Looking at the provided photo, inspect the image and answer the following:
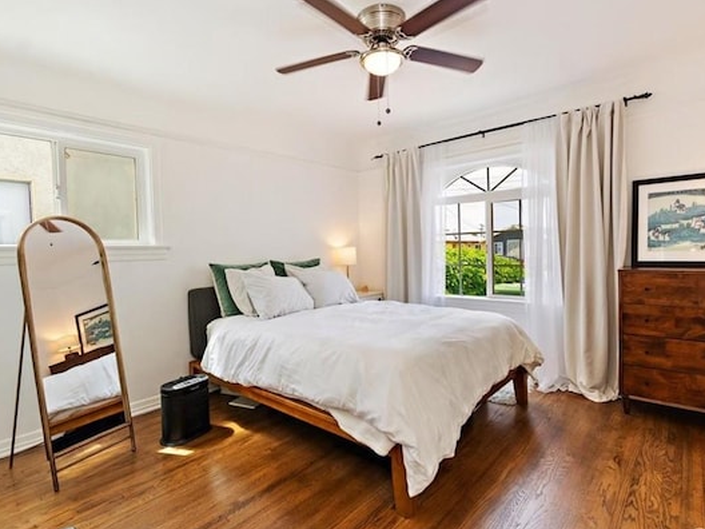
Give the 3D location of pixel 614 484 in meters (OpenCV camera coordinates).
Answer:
(1.35, 1.13, 1.97)

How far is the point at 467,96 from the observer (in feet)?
11.2

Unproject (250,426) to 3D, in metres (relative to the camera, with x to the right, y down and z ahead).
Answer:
(-0.74, 1.17, 2.79)

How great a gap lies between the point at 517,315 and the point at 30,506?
12.4 ft

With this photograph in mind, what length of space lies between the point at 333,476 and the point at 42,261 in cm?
214

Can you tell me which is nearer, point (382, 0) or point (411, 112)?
point (382, 0)

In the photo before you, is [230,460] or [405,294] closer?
[230,460]

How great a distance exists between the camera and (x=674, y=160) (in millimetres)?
2882

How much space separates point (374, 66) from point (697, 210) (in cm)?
259

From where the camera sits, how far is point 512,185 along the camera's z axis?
383 cm

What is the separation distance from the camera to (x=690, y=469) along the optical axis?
2072 mm

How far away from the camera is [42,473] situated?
228 cm

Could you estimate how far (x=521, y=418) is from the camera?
277cm

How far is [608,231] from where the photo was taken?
3.07 meters

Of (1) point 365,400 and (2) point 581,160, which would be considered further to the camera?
(2) point 581,160

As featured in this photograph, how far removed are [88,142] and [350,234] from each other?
284 centimetres

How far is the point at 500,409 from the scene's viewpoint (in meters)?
2.94

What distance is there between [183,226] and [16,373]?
60.0 inches

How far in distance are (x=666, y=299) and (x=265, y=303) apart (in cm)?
288

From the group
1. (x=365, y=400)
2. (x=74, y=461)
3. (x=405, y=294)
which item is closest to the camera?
(x=365, y=400)

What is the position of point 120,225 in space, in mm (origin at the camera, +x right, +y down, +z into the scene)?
(-1872, -319, 3130)

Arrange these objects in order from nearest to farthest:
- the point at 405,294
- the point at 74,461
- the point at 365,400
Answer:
the point at 365,400 < the point at 74,461 < the point at 405,294

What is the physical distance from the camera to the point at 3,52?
8.04 feet
